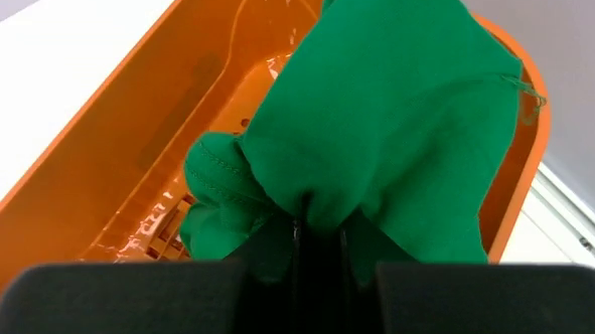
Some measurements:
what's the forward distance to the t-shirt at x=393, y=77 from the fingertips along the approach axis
Around 13mm forward.
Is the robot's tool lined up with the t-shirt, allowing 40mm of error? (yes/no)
no
